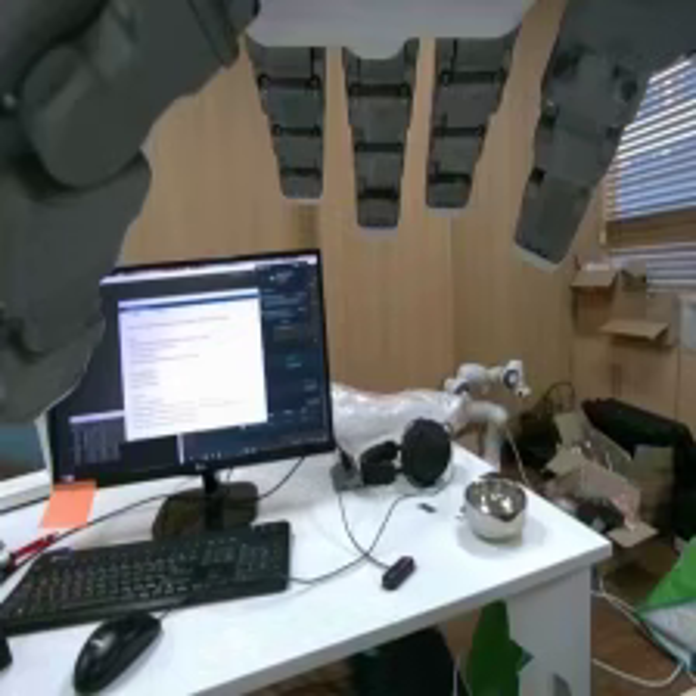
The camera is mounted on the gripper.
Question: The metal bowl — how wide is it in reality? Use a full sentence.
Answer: The breadth of the metal bowl is about 9.9 centimeters.

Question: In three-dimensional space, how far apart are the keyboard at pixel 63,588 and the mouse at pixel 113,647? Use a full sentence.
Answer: The distance from the keyboard at pixel 63,588 to the mouse at pixel 113,647 is 21.1 centimeters.

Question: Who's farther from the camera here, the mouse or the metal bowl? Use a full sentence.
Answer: As for the mouse and the metal bowl, the farther away is the metal bowl.

